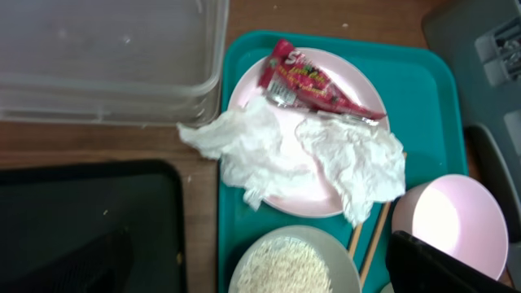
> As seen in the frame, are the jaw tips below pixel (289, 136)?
yes
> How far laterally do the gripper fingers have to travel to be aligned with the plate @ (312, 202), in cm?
right by 5.5 cm
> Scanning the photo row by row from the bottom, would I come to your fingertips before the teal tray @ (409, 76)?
yes
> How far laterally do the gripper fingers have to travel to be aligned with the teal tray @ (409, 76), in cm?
right by 19.6 cm
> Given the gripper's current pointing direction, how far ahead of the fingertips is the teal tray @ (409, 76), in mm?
282 mm
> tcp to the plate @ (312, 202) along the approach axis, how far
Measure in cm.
15.6 cm
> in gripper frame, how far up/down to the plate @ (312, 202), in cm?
down by 10.4 cm
